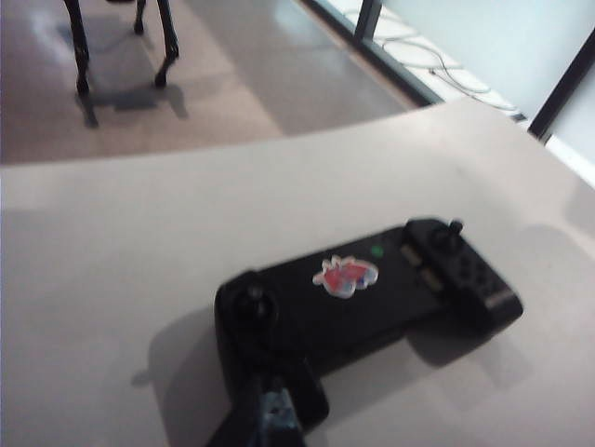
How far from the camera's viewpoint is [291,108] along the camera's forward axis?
1821 mm

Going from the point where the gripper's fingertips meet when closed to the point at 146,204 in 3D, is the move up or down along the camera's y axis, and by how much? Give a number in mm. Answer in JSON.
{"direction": "up", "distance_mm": 56}

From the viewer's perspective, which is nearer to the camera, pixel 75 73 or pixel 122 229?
pixel 122 229

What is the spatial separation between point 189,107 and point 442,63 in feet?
4.171

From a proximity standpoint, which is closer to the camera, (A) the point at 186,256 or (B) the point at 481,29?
(A) the point at 186,256

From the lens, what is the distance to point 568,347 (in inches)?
13.94

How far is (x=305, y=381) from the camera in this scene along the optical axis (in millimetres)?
251

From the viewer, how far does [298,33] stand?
2.354 meters

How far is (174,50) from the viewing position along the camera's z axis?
1507 millimetres

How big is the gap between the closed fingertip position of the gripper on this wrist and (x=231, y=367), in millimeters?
193

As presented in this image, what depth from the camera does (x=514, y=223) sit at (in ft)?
1.472

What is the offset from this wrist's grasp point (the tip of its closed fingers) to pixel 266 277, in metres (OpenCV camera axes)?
(-0.018, -0.001, 0.205)

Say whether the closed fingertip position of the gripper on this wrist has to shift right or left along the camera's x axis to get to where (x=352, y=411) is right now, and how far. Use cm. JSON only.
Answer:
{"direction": "right", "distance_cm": 4.1}

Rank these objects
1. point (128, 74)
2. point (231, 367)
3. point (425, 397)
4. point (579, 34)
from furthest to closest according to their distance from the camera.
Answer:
point (128, 74)
point (579, 34)
point (425, 397)
point (231, 367)

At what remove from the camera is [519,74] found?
4.976 feet

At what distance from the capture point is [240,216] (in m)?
0.383

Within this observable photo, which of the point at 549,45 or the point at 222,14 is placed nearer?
the point at 549,45

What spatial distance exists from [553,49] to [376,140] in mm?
1228

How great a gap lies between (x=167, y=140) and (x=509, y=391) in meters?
1.441

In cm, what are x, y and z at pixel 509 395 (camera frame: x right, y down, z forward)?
(15.2, 12.6, 31.5)

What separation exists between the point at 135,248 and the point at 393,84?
2019 mm

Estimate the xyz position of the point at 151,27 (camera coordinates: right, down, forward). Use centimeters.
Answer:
(-75.7, -96.8, 208.4)

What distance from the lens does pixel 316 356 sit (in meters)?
0.269

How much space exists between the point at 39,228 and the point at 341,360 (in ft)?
0.830

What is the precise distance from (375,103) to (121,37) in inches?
47.98

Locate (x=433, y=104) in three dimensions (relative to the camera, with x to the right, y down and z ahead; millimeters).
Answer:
(588, -549, 1939)

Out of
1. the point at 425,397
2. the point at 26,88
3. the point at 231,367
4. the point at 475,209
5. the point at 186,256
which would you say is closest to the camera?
the point at 231,367
